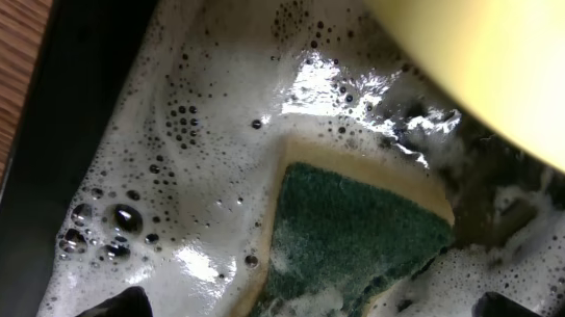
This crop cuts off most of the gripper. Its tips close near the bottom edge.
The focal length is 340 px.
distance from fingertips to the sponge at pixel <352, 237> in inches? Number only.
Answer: 0.9
